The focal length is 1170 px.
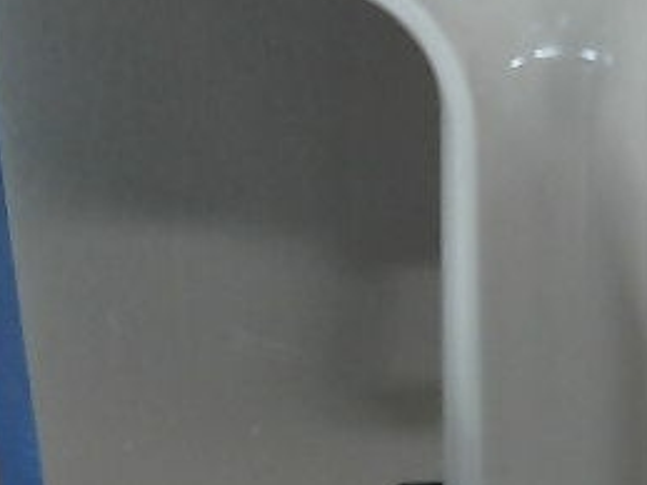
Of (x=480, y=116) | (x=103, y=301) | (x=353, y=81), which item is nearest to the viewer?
(x=480, y=116)

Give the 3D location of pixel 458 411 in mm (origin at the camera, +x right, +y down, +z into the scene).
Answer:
(17, 21, 144)

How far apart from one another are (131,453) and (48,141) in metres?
0.07

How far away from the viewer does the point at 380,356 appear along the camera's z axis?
23.8 centimetres

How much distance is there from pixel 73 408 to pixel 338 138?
0.265 feet

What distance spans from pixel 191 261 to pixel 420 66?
0.198ft

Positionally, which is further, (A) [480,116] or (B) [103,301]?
(B) [103,301]

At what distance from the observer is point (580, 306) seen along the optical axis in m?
0.15

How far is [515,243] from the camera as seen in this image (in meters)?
0.15

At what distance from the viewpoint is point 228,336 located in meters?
0.24

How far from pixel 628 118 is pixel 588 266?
2.0 centimetres

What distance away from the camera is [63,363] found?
0.25 meters

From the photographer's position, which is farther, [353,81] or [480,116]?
[353,81]

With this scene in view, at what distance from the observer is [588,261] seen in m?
0.15

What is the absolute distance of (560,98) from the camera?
0.506ft

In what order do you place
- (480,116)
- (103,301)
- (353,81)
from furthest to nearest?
(103,301) > (353,81) > (480,116)

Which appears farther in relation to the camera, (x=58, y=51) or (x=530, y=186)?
(x=58, y=51)

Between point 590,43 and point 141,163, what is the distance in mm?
108

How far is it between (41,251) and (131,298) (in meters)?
0.02

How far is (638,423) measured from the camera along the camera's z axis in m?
0.15

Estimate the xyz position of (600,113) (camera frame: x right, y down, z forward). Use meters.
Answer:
(0.037, -0.017, 0.153)

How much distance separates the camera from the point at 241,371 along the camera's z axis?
244mm

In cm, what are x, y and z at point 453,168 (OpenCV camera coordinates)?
(1.6, -0.9, 14.6)
